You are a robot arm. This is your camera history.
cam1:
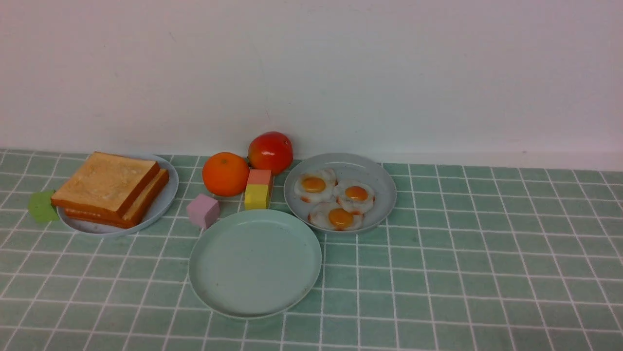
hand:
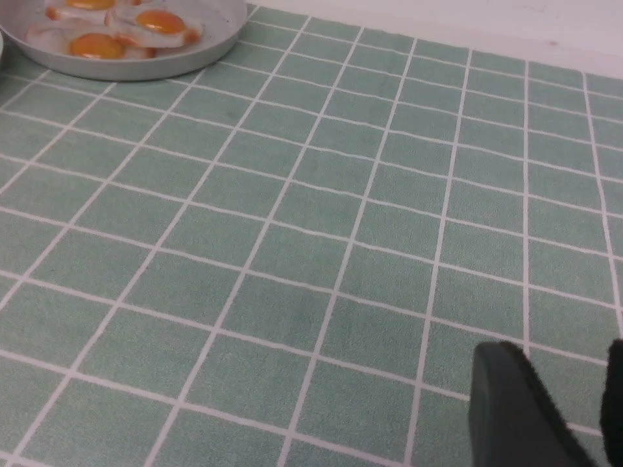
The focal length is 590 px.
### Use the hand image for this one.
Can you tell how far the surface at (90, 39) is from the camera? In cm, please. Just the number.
43.8

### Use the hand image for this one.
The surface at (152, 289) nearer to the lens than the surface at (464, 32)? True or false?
True.

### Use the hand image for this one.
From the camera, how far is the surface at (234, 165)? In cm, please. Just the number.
36.7

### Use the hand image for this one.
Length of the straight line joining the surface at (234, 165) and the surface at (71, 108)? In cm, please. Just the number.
12.1

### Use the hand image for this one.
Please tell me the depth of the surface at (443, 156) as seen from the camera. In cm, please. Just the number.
39.4

